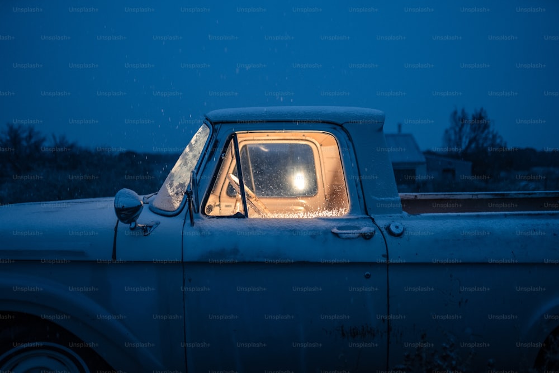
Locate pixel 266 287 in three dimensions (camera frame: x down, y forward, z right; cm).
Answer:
(56, 215, -7)

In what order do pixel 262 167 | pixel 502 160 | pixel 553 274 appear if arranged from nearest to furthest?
pixel 553 274 < pixel 262 167 < pixel 502 160

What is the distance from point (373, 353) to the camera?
7.09 feet

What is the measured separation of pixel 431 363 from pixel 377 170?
3.67 ft

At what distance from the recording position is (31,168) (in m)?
18.0

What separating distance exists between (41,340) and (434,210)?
3534 millimetres

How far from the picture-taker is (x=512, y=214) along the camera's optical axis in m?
2.40

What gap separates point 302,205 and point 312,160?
39 centimetres

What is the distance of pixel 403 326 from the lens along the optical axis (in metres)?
2.14

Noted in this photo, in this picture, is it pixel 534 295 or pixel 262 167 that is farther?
pixel 262 167

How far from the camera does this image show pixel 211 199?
255cm

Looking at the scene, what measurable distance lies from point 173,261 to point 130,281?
0.26 m

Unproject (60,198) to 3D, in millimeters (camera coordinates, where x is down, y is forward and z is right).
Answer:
(382, 12469, -6974)

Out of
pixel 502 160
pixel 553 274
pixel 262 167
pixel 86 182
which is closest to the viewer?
pixel 553 274

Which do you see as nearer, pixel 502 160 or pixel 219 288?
pixel 219 288

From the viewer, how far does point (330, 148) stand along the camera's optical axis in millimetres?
2830

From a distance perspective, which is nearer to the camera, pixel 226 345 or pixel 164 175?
pixel 226 345

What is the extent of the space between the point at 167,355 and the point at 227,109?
1.51 metres

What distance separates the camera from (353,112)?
8.16 ft

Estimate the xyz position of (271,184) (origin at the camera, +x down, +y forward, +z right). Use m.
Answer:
(-0.02, 3.22, -0.07)

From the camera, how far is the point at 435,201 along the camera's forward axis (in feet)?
13.5

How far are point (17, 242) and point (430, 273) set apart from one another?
2.31m

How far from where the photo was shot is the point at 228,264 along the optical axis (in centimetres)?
215
